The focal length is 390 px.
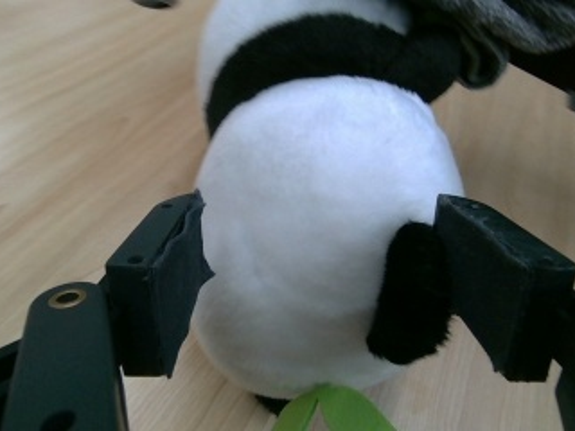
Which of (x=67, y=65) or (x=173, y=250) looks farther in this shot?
(x=67, y=65)

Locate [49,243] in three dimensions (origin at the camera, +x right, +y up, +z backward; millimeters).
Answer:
(-129, -15, -208)

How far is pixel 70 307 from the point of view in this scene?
6.4cm

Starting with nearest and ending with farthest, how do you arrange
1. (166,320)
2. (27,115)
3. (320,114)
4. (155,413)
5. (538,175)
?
(166,320) < (320,114) < (155,413) < (27,115) < (538,175)

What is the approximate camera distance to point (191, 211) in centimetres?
9.6

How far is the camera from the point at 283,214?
13.2cm

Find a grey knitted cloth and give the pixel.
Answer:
(518, 22)

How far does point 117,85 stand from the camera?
29.2 centimetres

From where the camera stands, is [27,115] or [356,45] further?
[27,115]

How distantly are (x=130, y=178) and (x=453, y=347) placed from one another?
225 mm

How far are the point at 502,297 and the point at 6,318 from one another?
20.8cm

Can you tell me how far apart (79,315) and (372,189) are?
0.093m

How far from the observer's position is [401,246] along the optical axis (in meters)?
0.122

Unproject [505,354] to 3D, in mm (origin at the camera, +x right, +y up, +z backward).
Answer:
(40, -25, -71)

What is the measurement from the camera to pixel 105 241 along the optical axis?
0.217 m

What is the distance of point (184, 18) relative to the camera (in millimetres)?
366

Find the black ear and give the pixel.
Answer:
[410,291]

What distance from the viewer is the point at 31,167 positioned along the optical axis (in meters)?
0.232

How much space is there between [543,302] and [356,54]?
0.117 m

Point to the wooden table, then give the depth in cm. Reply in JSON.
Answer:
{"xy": [13, 153], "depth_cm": 23.4}
